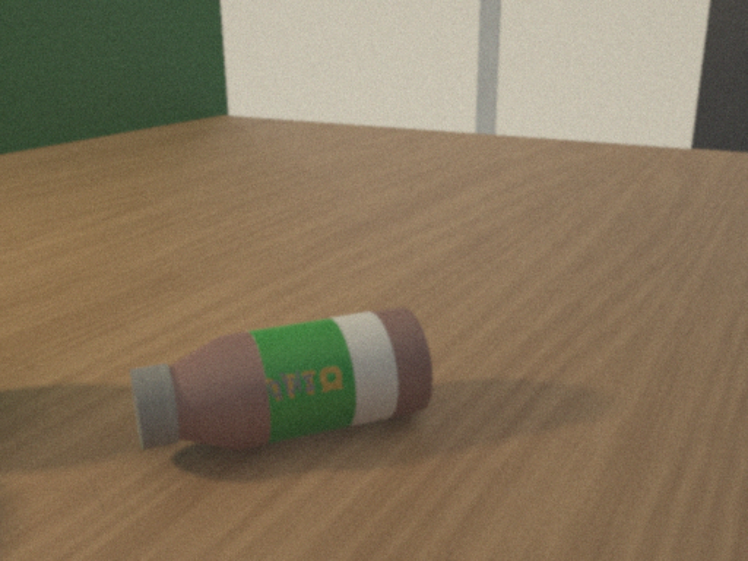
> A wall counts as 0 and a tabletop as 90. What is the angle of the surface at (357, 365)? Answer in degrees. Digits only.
30
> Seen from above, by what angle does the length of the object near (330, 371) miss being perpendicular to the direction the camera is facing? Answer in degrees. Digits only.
22
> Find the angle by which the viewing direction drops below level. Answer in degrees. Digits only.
19
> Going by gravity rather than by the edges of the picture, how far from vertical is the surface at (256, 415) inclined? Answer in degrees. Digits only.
0
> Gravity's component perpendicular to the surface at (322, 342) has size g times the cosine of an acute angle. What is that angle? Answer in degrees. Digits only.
29
